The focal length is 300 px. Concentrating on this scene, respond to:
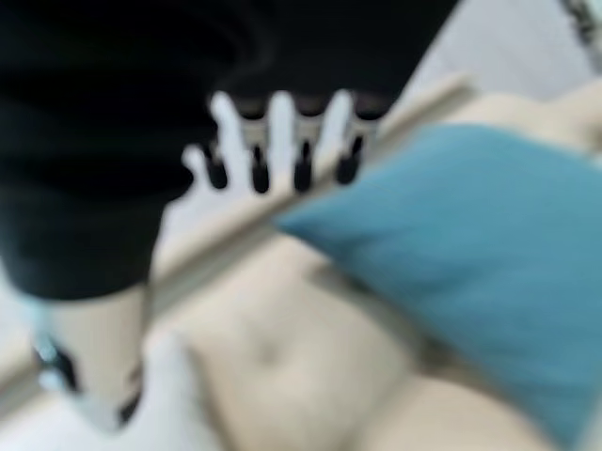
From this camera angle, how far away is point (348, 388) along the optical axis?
187 millimetres

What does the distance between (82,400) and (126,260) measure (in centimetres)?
7.3

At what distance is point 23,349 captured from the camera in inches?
8.18

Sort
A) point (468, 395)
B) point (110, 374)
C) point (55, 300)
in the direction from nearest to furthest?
point (55, 300), point (110, 374), point (468, 395)

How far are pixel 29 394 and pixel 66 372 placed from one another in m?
0.143

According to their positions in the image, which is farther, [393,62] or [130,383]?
[130,383]

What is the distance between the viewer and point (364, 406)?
0.599ft

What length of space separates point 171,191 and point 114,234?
2.1 cm

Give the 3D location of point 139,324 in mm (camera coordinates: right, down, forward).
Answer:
(-54, 31, 109)

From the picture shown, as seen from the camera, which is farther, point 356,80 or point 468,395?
point 468,395

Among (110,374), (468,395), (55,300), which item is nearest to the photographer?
(55,300)

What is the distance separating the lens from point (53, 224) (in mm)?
70

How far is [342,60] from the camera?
0.067m

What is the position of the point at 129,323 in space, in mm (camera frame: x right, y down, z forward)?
(-55, 29, 104)

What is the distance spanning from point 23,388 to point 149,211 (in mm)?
217

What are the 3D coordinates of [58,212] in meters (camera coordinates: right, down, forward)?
(-0.051, -0.006, 0.066)

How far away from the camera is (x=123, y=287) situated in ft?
0.305

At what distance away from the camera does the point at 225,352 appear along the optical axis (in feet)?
0.660

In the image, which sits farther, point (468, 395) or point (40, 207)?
point (468, 395)

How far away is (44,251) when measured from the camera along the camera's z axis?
0.076 metres

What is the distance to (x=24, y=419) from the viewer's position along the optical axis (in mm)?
182

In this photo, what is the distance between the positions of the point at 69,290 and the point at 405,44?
0.108 meters
